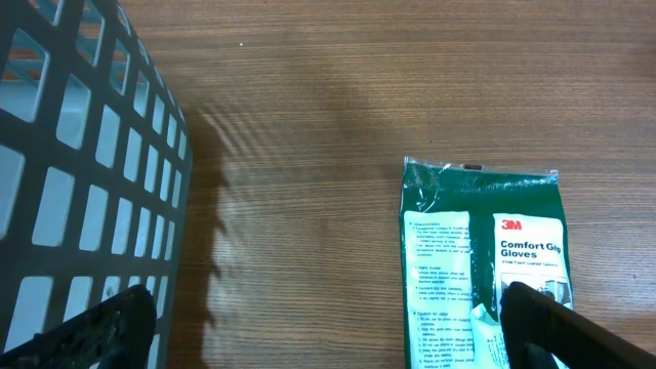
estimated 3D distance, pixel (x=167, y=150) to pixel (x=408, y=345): 22 cm
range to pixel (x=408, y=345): 25 cm
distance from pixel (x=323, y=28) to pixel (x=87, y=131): 26 cm
